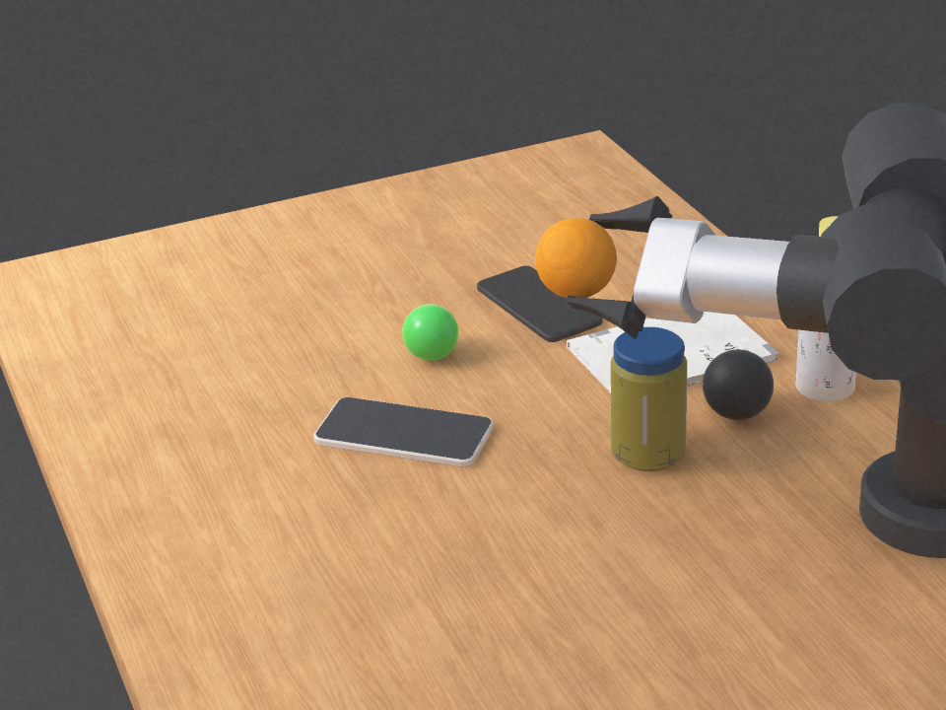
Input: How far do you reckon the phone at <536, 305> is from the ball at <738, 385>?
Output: 1.0 ft
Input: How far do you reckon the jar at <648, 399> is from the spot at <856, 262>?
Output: 1.2 ft
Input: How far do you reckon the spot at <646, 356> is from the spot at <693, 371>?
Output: 0.6 ft
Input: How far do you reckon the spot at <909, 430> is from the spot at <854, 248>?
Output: 0.8 ft
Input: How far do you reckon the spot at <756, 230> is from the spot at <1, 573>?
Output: 5.2 ft
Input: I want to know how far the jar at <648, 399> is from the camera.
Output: 5.3 ft
